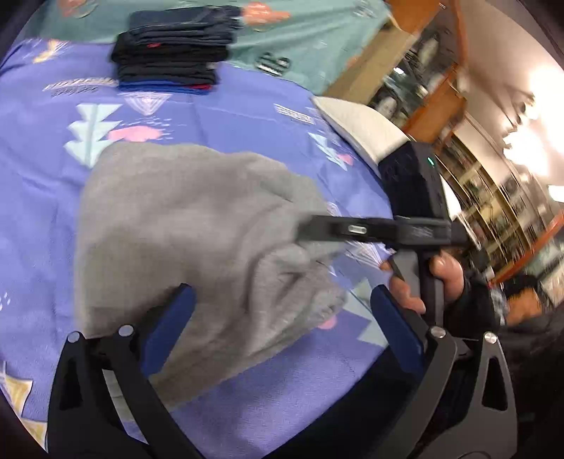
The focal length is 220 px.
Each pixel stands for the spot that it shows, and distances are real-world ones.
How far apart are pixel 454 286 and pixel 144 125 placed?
0.478 metres

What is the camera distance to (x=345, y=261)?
0.326 m

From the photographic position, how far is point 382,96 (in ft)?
4.368

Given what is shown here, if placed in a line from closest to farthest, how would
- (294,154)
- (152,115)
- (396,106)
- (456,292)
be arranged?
(456,292), (152,115), (294,154), (396,106)

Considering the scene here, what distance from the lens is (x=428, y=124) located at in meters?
1.858

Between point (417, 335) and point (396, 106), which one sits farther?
point (396, 106)

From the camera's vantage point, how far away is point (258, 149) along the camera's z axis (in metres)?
0.414

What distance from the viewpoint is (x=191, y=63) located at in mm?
316

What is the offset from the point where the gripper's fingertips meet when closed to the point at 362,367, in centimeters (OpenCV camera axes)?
(9.9, 13.7, 7.9)

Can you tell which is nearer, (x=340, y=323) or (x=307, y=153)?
(x=340, y=323)

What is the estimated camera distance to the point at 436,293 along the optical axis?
161mm

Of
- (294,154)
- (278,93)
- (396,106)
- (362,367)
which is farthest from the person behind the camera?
(396,106)

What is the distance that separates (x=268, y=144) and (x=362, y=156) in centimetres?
40.8

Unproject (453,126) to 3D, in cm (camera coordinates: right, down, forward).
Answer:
(264.4, -151.3, 227.3)

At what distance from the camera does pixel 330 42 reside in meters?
0.643

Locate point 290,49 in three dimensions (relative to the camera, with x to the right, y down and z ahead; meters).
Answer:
(0.035, -0.665, 0.622)

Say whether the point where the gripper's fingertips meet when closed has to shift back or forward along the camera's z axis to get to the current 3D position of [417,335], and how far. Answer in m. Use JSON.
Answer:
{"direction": "back", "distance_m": 0.063}

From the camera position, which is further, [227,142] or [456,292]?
[227,142]

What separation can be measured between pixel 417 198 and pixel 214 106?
1.414ft

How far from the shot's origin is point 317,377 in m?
0.178

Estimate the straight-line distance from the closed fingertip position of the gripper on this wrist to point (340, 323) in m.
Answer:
0.157

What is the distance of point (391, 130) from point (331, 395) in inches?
34.99

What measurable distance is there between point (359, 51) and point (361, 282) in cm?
101.9

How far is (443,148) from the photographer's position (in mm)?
2887

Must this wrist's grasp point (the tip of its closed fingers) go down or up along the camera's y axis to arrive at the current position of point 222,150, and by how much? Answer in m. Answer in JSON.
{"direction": "up", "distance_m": 0.162}

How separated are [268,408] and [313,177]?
43.2 centimetres

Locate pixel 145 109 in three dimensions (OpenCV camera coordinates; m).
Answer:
(-0.247, -0.209, 0.294)
